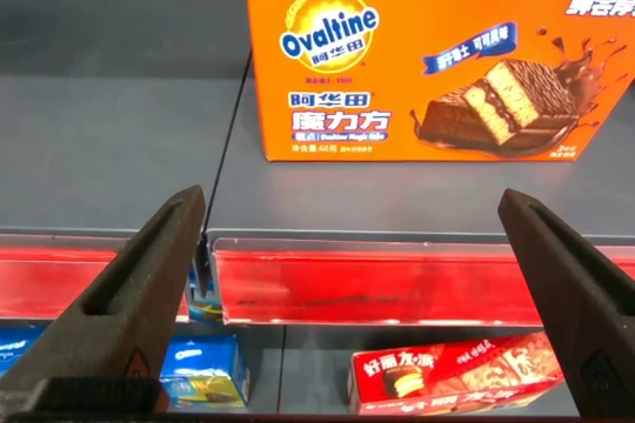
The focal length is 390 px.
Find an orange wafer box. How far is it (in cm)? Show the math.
Position in the image: (432, 80)
Edges: (256, 80), (632, 80)
Size in pixels = 632 - 256 = 376 px
Real size ~ 18.0 cm
Distance = focal length * real size / size in pixels = 390 * 18.0 / 376 = 18.7 cm
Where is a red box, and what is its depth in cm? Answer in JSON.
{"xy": [482, 375], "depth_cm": 44.4}
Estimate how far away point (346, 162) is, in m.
0.22
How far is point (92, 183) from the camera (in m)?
0.21
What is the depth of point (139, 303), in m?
0.08
